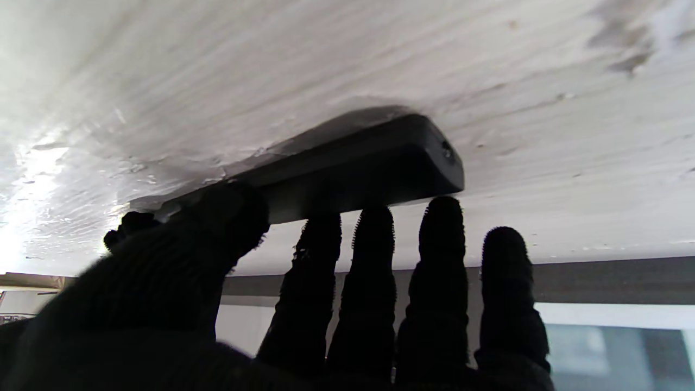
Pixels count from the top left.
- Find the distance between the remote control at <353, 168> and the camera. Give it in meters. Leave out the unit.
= 0.088
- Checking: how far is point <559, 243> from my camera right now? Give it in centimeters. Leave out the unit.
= 25.8
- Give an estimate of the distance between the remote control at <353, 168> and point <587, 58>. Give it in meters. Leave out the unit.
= 0.059
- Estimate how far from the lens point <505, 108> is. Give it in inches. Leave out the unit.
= 3.1
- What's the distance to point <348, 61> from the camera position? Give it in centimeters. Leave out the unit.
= 6.4
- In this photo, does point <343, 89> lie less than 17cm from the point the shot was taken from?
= yep
